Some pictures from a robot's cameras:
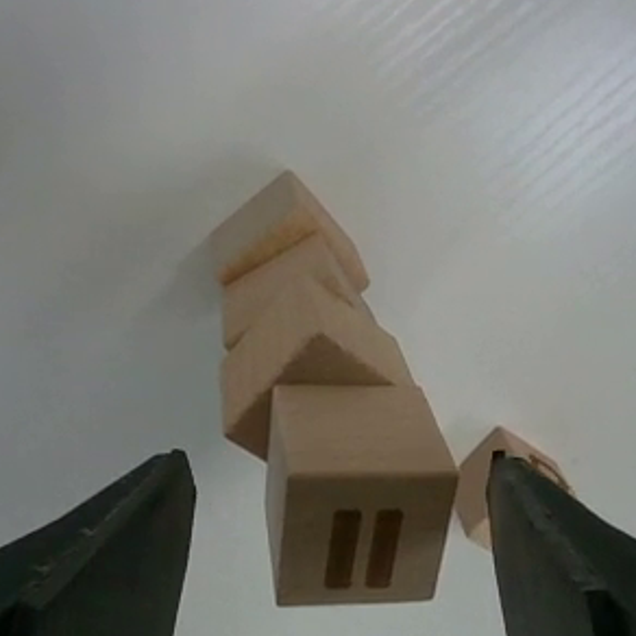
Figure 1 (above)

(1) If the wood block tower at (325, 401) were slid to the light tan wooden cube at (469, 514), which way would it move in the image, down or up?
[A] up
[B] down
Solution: [B]
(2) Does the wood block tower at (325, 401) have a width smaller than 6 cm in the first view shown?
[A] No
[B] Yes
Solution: [B]
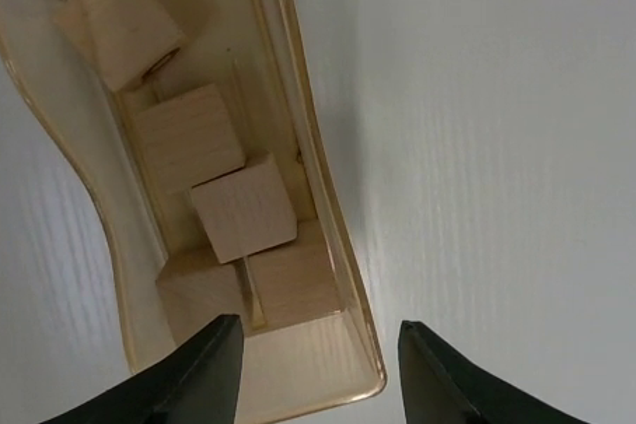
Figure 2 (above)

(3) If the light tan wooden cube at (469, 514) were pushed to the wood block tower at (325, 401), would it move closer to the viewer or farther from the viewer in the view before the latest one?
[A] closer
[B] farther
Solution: [A]
